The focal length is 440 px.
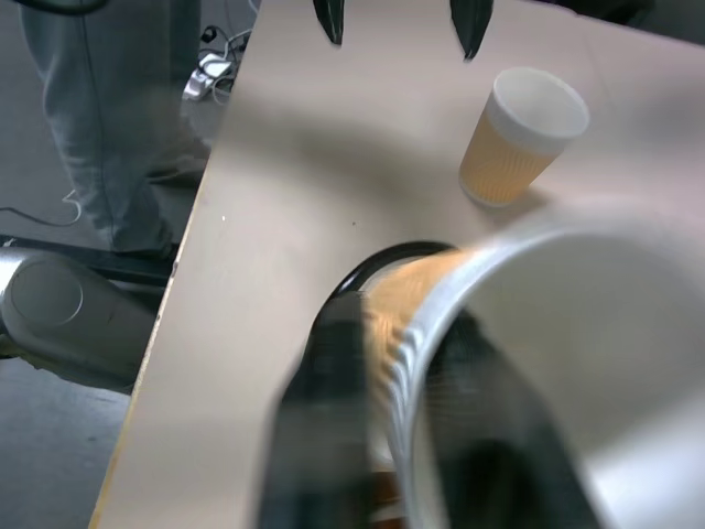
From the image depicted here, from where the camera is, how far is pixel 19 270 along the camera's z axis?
1.075ft

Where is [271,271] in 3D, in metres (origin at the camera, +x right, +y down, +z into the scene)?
(-0.050, 0.005, 0.289)

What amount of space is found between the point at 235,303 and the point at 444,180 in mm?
200

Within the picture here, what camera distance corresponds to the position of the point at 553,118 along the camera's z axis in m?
0.309

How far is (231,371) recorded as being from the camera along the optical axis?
0.822ft

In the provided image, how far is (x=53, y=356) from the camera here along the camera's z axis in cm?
35.5

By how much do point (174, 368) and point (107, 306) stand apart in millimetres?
193

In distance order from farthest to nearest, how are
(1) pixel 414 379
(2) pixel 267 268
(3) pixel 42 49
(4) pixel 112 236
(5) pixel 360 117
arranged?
1. (4) pixel 112 236
2. (3) pixel 42 49
3. (5) pixel 360 117
4. (2) pixel 267 268
5. (1) pixel 414 379

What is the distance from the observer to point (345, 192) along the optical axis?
1.097ft

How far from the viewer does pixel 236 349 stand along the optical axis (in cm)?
25.8

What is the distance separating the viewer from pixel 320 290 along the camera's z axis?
0.947 feet

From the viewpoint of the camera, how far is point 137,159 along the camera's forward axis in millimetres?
892

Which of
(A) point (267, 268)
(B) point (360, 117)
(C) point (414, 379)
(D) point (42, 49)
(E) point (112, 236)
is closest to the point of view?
(C) point (414, 379)

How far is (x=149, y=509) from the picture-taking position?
0.210 metres

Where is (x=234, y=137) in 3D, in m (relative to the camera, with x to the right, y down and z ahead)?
(-0.089, -0.100, 0.342)

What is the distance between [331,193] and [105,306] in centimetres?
23.4

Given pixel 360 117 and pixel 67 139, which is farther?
pixel 67 139

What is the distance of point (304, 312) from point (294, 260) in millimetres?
38

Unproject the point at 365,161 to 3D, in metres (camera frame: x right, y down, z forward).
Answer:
(0.015, -0.084, 0.355)

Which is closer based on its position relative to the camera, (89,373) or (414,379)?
(414,379)

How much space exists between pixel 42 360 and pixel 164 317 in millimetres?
179

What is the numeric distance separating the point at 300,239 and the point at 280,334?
0.236ft

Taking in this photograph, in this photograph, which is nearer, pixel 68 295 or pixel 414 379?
pixel 414 379
